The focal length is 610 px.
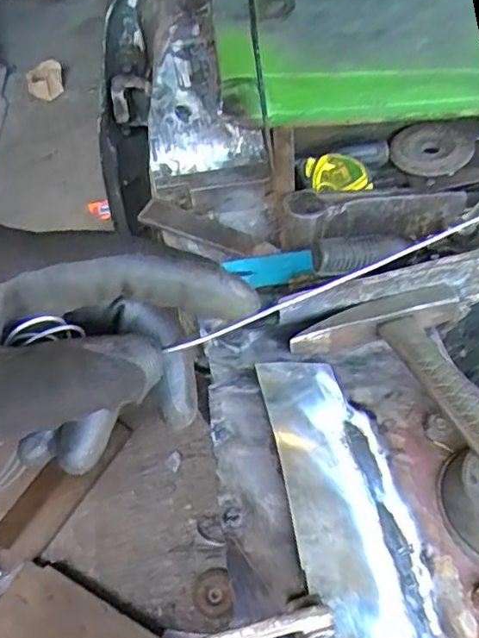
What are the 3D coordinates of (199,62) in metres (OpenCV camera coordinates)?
(-0.038, -0.241, 0.569)

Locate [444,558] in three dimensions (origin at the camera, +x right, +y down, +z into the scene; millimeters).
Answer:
(106, 124, 315)

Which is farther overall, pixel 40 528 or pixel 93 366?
pixel 40 528

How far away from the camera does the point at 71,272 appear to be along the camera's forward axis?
0.21 m

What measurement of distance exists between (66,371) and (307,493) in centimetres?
18.1

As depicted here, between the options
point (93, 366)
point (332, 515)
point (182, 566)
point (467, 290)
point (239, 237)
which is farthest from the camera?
point (182, 566)

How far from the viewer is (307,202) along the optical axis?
50.0 centimetres

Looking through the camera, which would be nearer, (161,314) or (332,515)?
(161,314)

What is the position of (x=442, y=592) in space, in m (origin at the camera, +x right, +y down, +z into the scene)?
(0.101, 0.136, 0.304)

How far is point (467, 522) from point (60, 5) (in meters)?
2.80

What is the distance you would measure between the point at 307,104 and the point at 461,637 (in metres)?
0.37

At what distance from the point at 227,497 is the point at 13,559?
1.14 m

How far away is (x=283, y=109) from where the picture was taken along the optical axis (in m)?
0.47

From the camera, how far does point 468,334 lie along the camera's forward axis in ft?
1.78

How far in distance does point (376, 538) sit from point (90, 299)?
0.666 ft

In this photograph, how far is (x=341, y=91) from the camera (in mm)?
460

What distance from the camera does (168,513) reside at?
53.09 inches

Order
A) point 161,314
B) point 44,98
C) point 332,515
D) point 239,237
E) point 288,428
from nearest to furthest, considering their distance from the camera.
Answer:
point 161,314
point 332,515
point 288,428
point 239,237
point 44,98

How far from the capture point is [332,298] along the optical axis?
42.2 centimetres

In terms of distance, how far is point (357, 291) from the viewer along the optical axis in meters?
0.42

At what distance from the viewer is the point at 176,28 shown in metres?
0.57

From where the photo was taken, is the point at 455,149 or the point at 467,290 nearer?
the point at 467,290

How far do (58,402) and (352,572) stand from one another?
0.19m
